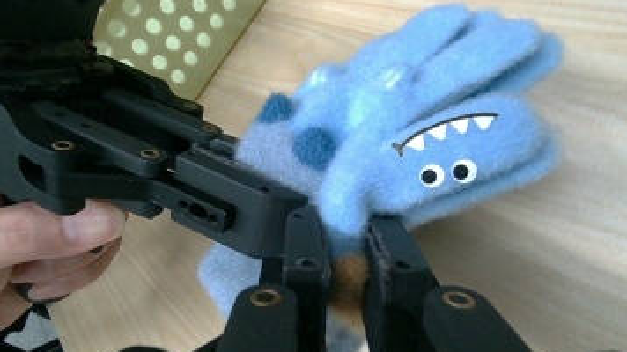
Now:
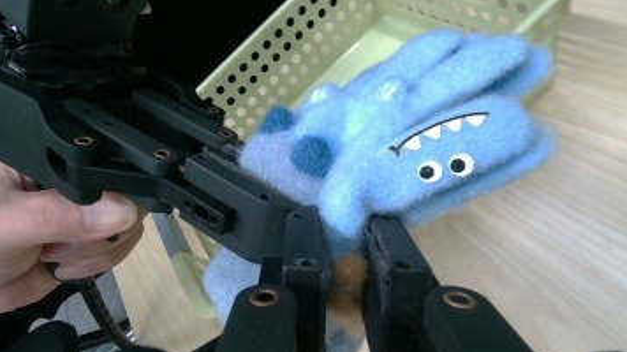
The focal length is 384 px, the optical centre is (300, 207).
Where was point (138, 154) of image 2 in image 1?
moved
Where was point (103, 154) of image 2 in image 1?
moved
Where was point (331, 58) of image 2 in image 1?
out of view
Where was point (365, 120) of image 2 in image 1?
moved
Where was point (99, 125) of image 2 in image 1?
moved
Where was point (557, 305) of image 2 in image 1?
[358, 46]
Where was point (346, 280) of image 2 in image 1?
moved
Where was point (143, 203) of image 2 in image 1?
moved
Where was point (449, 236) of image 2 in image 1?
[274, 35]
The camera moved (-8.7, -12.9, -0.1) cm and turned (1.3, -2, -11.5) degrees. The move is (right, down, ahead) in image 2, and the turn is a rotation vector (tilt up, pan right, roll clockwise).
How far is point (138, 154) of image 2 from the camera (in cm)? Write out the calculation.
Same point in image 1: it moved, so can't triangulate
Depth by eye ≈ 11.7 cm
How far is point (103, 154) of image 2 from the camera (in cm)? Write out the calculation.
Same point in image 1: it moved, so can't triangulate
Depth by eye ≈ 11.7 cm
